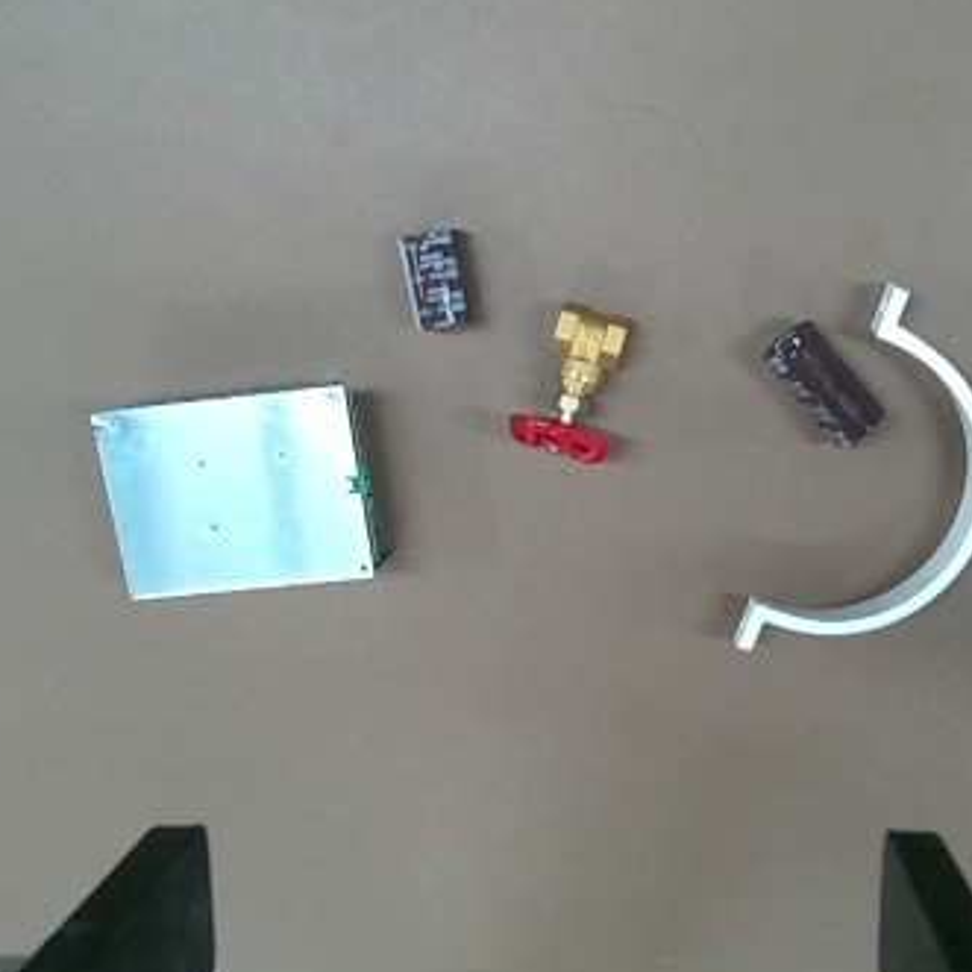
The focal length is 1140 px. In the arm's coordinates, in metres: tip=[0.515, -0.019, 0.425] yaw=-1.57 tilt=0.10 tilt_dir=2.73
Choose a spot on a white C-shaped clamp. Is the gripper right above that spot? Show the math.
White C-shaped clamp: at (938, 571)
Spot straight below the gripper: (630, 435)
Offset right in the image ≈ 0.155 m
Offset up in the image ≈ -0.068 m
Image right, in the arm's axes = (cos(yaw), sin(yaw)) = (cos(-1.57), sin(-1.57)) = (0.001, -1.000)
Image up, in the arm's axes = (-sin(yaw), cos(yaw)) = (1.000, 0.001)
Move = offset right × image right + offset up × image up = 0.155 × (0.001, -1.000) + (-0.068) × (1.000, 0.001) = (-0.068, -0.155) m
Goal = tip + move = (0.515, -0.019) + (-0.068, -0.155) = (0.447, -0.174) m
Distance to move = √((-0.068)² + (-0.155)²) = 0.169 m
Lined up (within 0.02 m)? 0.169 ≥ 0.02, so no
